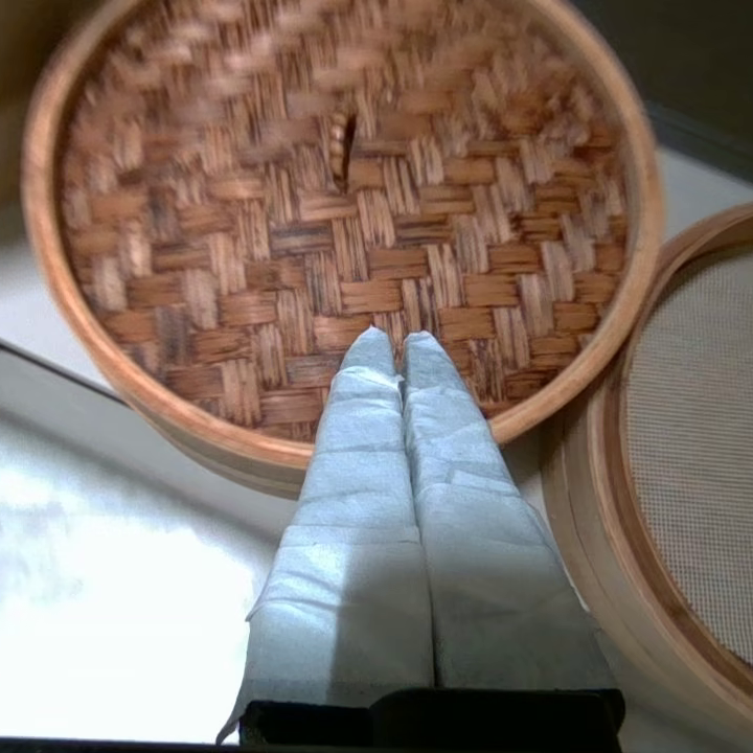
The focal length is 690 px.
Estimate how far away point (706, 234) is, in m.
0.327
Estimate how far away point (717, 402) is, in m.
0.335
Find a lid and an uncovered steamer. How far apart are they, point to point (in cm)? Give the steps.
Lid: at (337, 209), depth: about 28.3 cm
Uncovered steamer: at (587, 543), depth: about 30.1 cm
Gap across the image: about 18.0 cm
Depth gap = 30.1 - 28.3 = 1.8 cm
Total distance = sqrt(gap across the image^2 + depth gap^2) = sqrt(18.0^2 + 1.8^2) = 18.1 cm
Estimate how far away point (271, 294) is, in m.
0.273
